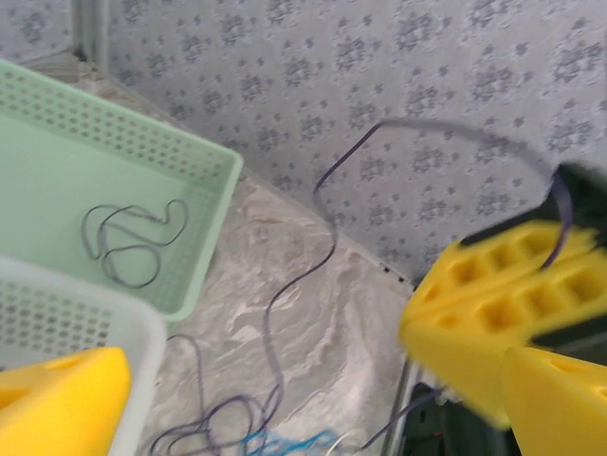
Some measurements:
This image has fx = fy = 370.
Let me know the depth of pixel (439, 189). 0.562 meters
0.4 meters: is pixel (130, 355) farther than that from the camera? no
Tell me the distance between the camera and pixel (501, 441). 0.321 meters
Find the depth of pixel (330, 273). 0.551 meters
